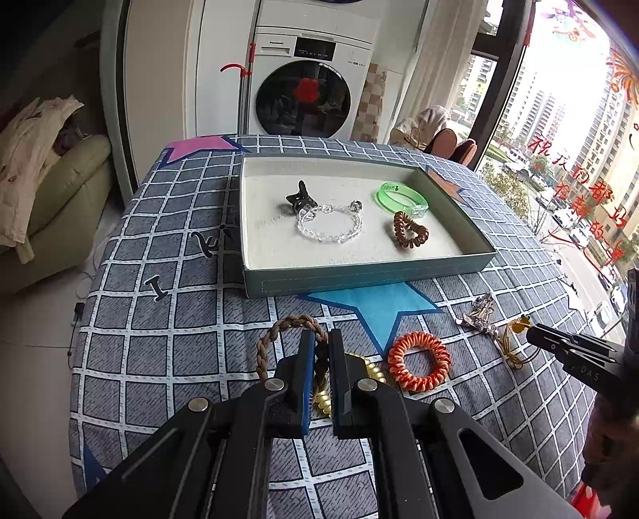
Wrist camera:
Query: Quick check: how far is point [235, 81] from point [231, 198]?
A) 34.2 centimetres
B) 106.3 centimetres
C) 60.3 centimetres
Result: B
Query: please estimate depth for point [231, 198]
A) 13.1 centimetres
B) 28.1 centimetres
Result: B
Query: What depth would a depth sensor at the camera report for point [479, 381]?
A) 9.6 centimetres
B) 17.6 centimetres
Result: B
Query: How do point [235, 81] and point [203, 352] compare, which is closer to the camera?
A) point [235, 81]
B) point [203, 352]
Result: B
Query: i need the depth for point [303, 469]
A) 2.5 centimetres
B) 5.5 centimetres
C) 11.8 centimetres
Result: C
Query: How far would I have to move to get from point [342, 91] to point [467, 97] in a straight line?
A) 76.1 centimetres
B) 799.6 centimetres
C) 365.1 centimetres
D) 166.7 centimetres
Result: A
